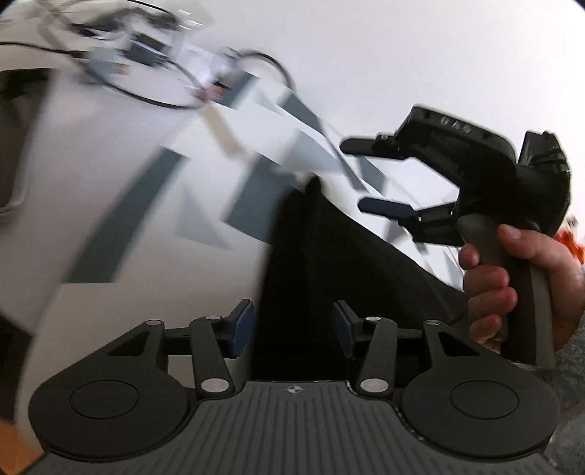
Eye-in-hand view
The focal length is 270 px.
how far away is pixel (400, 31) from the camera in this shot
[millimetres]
389
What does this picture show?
It shows a close view past a black gripper of dark material on a light, patterned surface, with a hand holding a black two-pronged tool at the right.
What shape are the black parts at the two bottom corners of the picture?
Rounded, like discs
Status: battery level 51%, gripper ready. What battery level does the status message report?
The battery level is 51%.
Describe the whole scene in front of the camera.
A dark piece of material lies on a pale surface marked with grey patches, and black gripper parts show along the bottom edge. On the right, a hand holds a black device with two prongs pointing to the left. Dark cables run across the blurry background at the top.
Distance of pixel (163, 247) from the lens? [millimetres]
178
